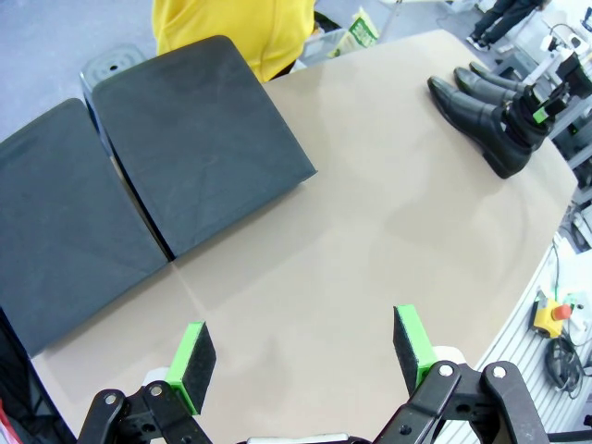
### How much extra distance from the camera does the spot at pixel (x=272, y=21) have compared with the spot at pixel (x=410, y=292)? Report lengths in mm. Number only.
72

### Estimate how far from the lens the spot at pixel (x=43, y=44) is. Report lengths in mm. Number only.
1476

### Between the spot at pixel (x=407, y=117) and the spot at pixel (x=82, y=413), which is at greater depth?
spot at pixel (x=407, y=117)

